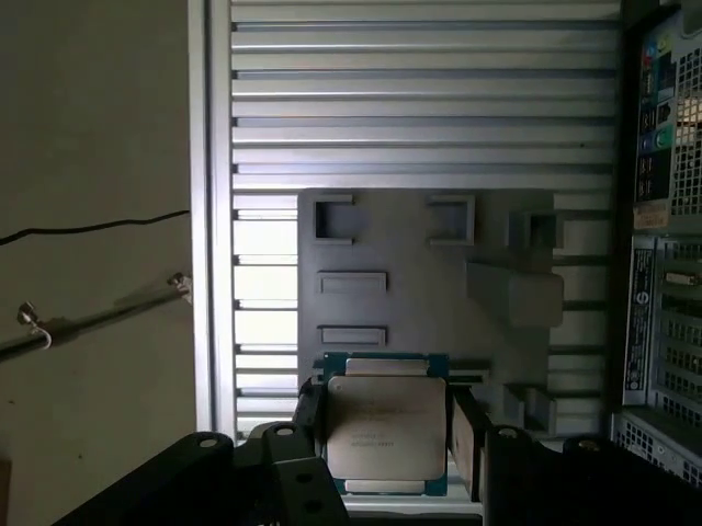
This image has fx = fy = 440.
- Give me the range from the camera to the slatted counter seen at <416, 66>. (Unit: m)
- Depth: 0.365 metres.
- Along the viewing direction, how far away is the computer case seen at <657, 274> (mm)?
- About 348 millimetres.
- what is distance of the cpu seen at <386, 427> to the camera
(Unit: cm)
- 15.5 centimetres, roughly.
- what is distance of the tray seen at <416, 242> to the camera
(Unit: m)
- Depth: 0.368 metres.
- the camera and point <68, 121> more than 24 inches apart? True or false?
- True
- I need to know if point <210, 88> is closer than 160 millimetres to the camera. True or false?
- False
